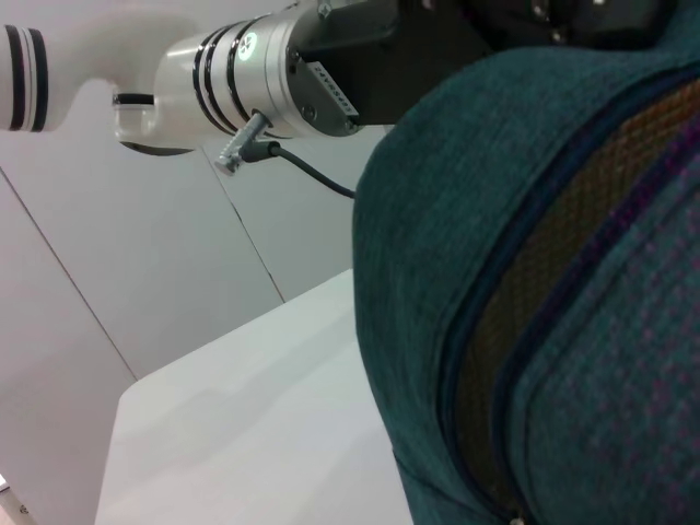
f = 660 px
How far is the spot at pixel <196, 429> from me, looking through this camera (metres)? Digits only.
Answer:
0.492
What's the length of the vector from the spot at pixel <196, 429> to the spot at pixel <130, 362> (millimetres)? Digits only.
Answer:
871
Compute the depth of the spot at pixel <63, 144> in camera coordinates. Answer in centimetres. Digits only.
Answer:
119.9
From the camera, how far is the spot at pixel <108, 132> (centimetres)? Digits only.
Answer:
120.4
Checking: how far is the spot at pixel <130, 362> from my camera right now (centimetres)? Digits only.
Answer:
129.8
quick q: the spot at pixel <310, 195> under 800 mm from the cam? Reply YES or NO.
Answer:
NO
